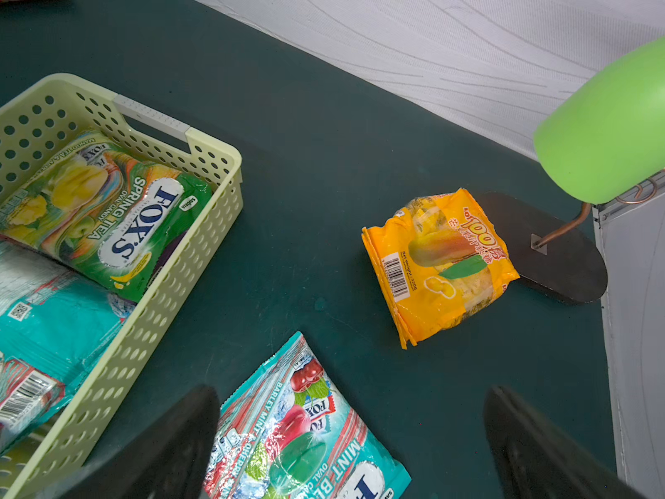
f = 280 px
(1) Please give the three-axis offset from the jaws to the basket located at x=65, y=111.
Solution: Left by 30.2 centimetres, then up by 7.3 centimetres, then forward by 25.7 centimetres.
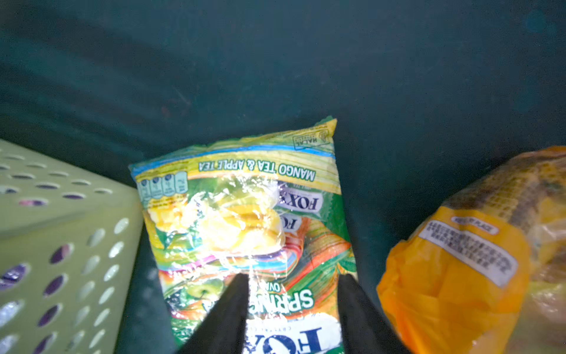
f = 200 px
(2) Please give the three-axis offset from the jaws to the pale yellow-green basket located at x=71, y=223.
Solution: Left by 9.6 centimetres, then up by 3.1 centimetres, then forward by 0.5 centimetres.
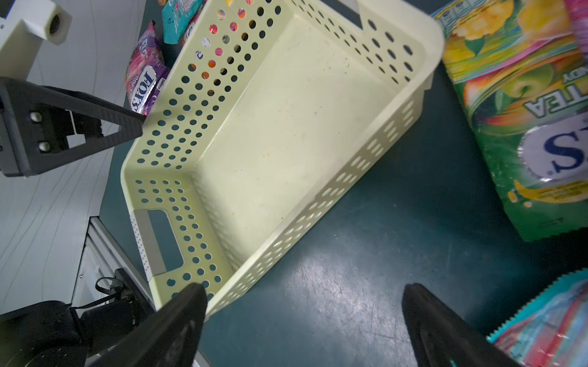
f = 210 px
(3) Please give the three-axis offset from the jaws to the basket located at x=291, y=96.
Solution: Left by 1.4 centimetres, then up by 6.2 centimetres, then forward by 19.5 centimetres.
